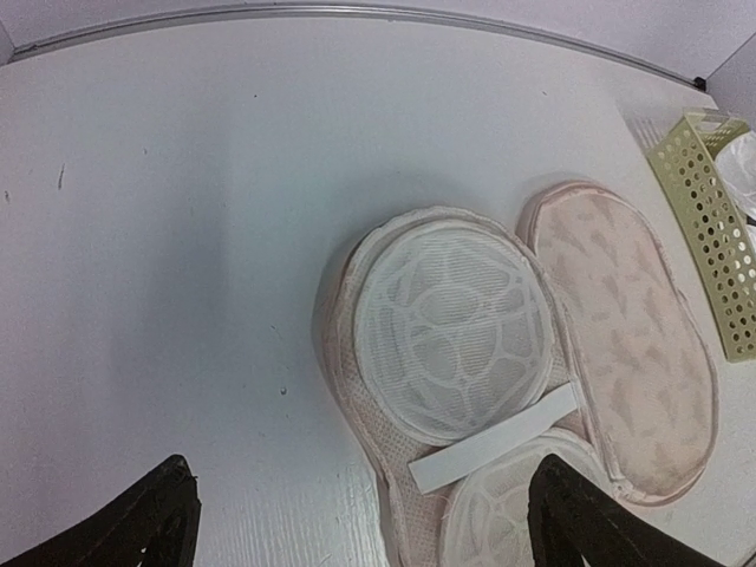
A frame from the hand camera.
Query: How far does the hand need to go straight ahead to be even with the limp laundry bag near x=646, y=372 (mm)?
Result: Roughly 169 millimetres.
Query: Need the left-right offset of the limp laundry bag near x=646, y=372 wrt the fingertips. Report lengths in mm.
Result: My estimate is 252 millimetres right.
